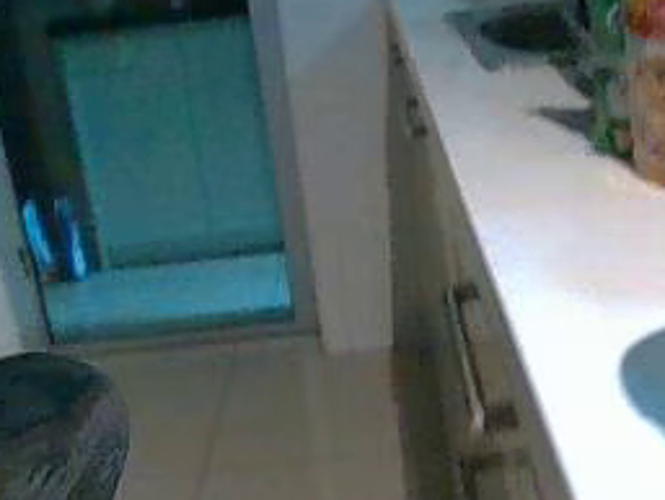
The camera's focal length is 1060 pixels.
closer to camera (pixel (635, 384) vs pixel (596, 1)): pixel (635, 384)
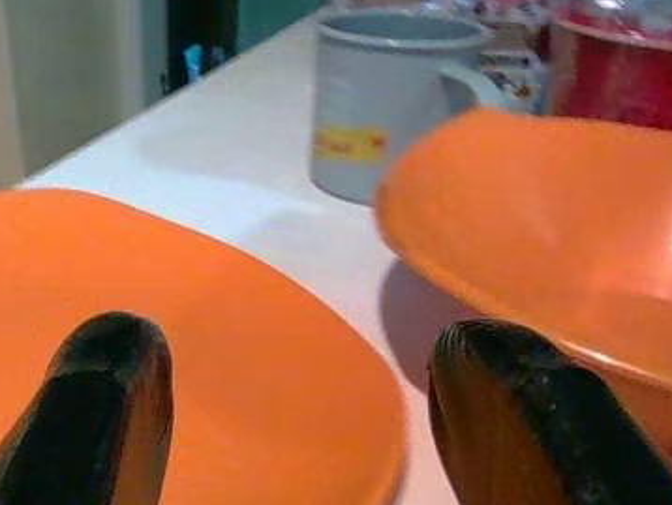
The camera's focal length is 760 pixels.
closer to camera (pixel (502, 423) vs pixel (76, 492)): pixel (76, 492)
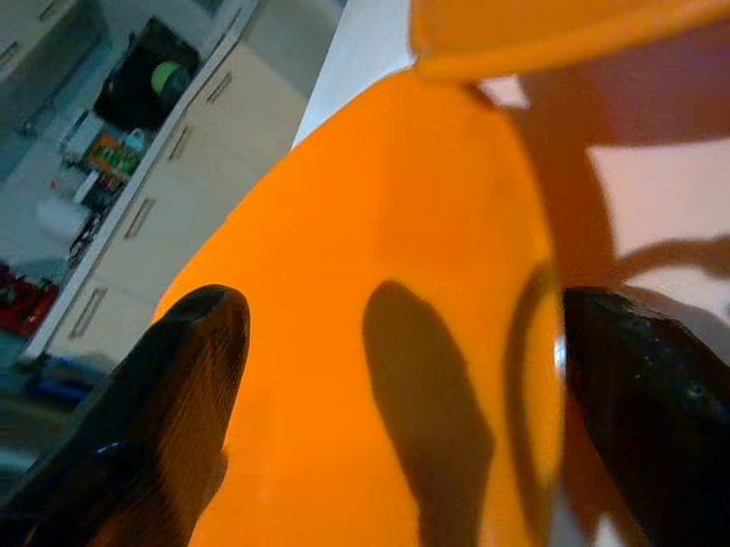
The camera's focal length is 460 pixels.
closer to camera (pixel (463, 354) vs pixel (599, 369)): pixel (599, 369)
